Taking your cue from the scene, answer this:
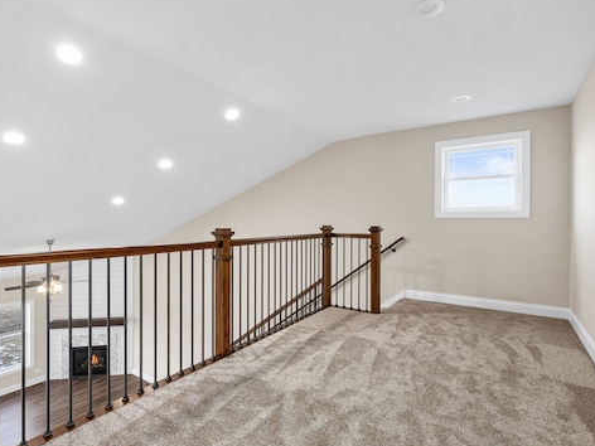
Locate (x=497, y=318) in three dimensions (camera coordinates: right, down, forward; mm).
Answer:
(2218, 1057, 4007)

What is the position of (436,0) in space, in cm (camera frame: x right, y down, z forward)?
(83, -134, 212)

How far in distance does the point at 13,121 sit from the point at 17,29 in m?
0.95

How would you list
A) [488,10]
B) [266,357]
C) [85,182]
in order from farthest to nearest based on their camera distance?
[85,182] → [266,357] → [488,10]

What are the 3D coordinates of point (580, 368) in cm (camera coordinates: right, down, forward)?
(209, 107, 269)

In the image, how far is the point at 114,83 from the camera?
9.59ft

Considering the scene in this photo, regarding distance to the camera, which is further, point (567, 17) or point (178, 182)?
point (178, 182)

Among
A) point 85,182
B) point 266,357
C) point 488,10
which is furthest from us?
point 85,182

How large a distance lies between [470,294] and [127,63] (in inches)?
180

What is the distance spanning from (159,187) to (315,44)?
10.7 feet

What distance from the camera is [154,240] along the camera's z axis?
23.3ft

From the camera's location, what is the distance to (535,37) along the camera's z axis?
2.57m

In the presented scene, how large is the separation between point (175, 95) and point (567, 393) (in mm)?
3837

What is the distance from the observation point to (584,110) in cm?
331

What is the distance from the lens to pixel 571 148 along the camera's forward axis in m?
3.96

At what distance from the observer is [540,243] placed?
13.8 ft

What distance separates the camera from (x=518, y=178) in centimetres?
438

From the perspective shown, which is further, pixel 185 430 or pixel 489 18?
pixel 489 18

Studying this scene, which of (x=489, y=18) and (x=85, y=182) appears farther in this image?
(x=85, y=182)

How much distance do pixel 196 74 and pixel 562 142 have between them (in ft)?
13.3

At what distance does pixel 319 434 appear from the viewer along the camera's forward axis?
1.82 meters

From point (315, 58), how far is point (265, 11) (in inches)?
28.8

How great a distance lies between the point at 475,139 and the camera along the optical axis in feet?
15.0
